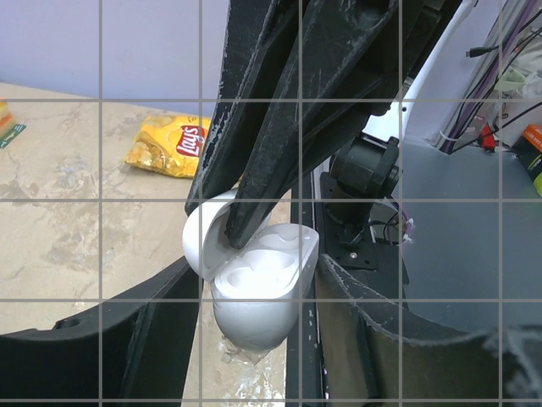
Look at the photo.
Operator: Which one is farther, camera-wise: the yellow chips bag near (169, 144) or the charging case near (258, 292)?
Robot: The yellow chips bag is further.
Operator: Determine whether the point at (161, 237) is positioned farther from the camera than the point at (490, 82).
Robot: nope
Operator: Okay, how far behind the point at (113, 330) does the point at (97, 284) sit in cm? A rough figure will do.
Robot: 31 cm.
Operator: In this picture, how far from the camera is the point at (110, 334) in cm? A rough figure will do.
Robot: Depth: 6 cm.
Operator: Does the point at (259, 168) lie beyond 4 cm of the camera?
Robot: yep
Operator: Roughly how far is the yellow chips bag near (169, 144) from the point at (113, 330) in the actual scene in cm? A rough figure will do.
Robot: 52 cm
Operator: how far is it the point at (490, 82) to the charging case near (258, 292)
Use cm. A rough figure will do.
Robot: I get 72 cm.
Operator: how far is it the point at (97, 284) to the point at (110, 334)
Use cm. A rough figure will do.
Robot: Best guess: 36 cm.
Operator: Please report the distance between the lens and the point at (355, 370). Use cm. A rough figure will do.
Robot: Maybe 8 cm.
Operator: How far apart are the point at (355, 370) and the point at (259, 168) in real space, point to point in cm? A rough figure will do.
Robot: Looks like 6 cm.
